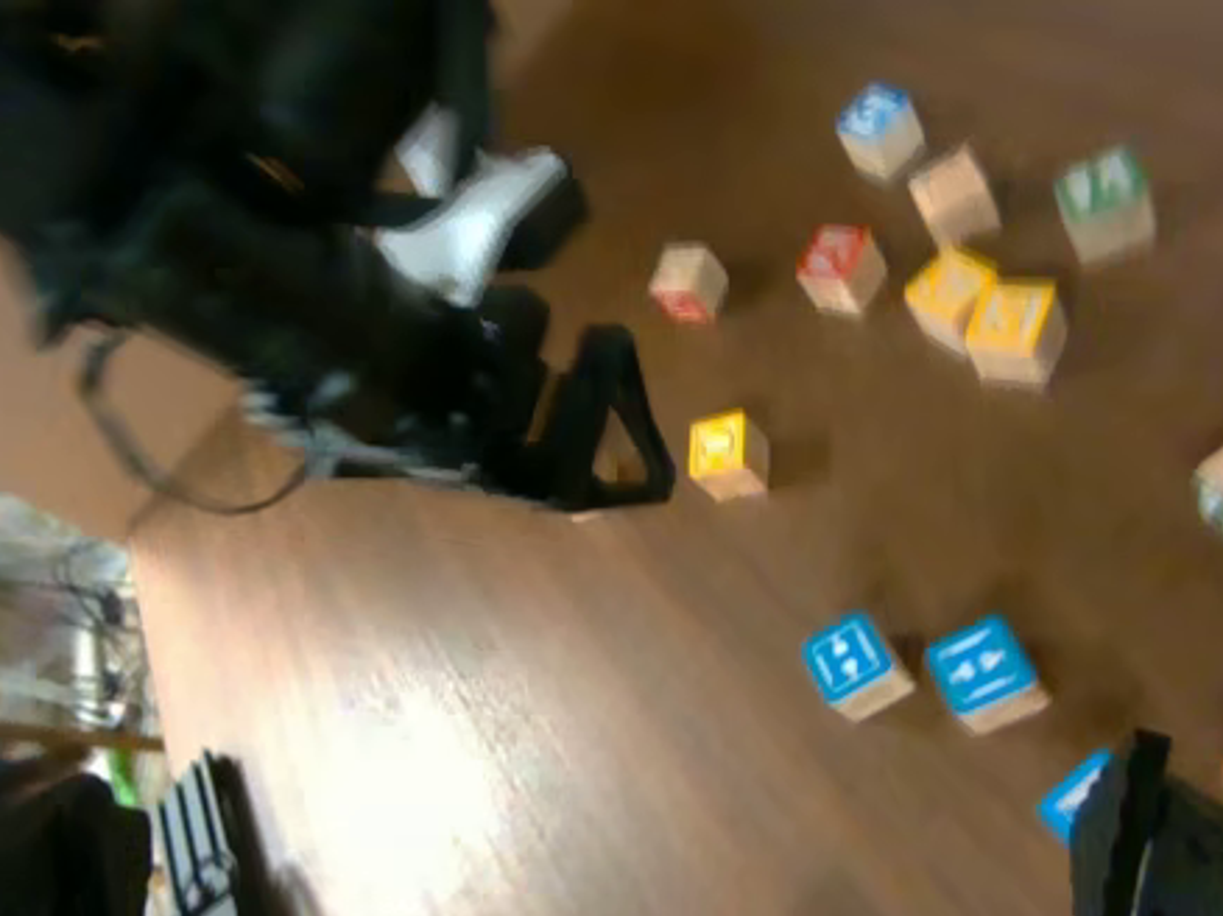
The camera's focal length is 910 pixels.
If the robot picked up the green block at (1104, 185), would it need to carry it left or right to reach the blue-topped cube at (855, 668)?

left

I need to know whether the blue-topped cube at (855, 668) is too wide for fingers that open to 10 millimeters. Is it?

yep

Image-space vertical direction needed to move the blue-topped cube at (855, 668) onto the yellow block at (1014, 305): up or down?

up

Imagine sliding the yellow block at (1014, 305) to where the green block at (1104, 185) is: how far left/right, up/down and forward/back does it go, by the camera's axes?

40 millimeters right; 53 millimeters up; 1 millimeter back

